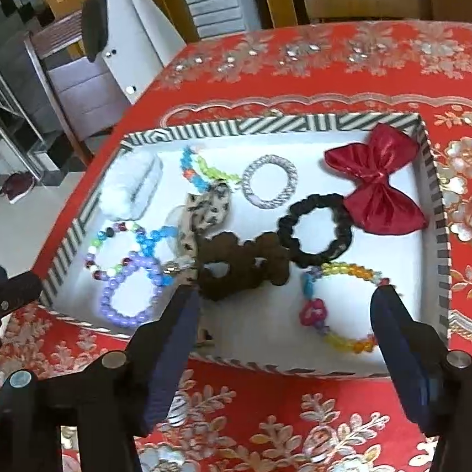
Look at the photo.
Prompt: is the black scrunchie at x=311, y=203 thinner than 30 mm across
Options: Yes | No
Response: No

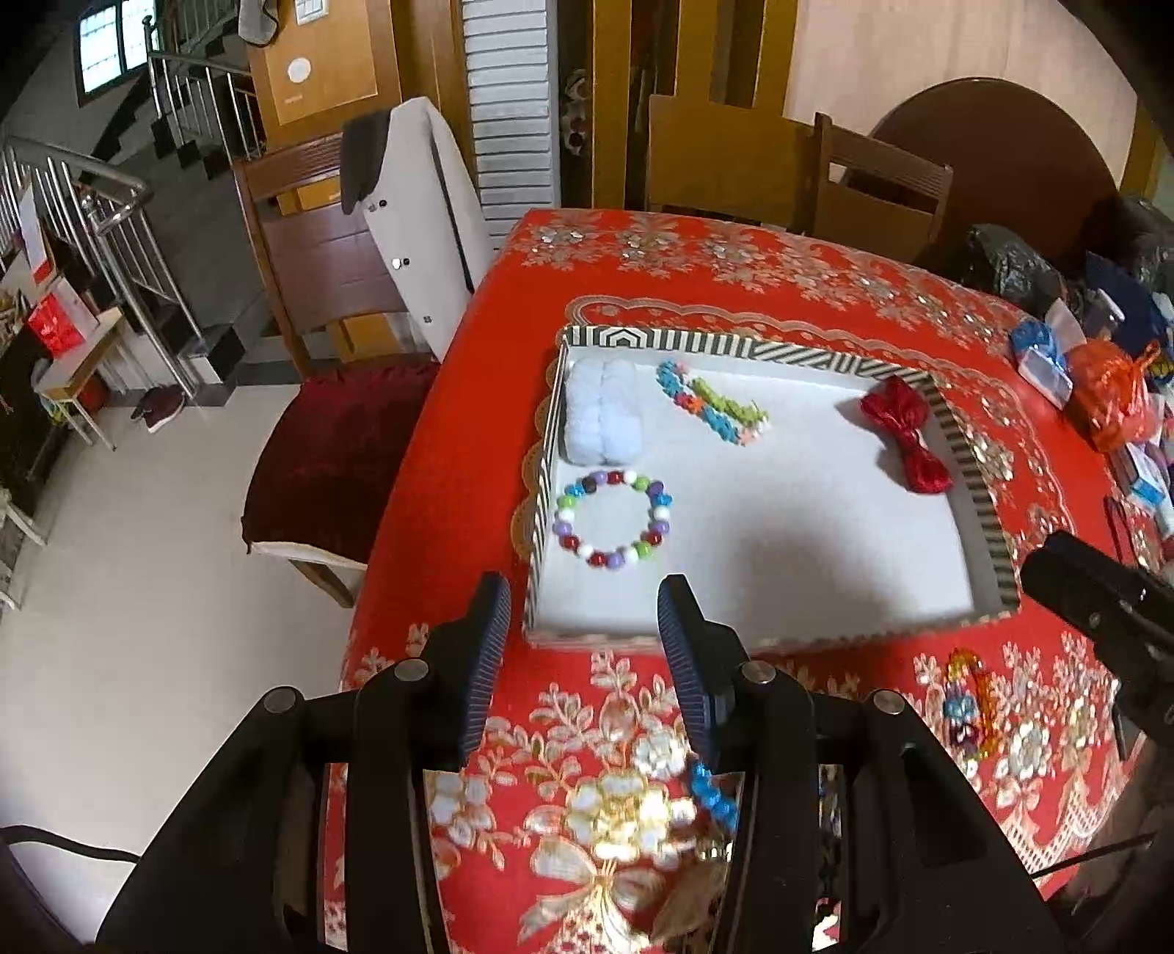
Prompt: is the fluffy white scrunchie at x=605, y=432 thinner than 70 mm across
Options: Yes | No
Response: Yes

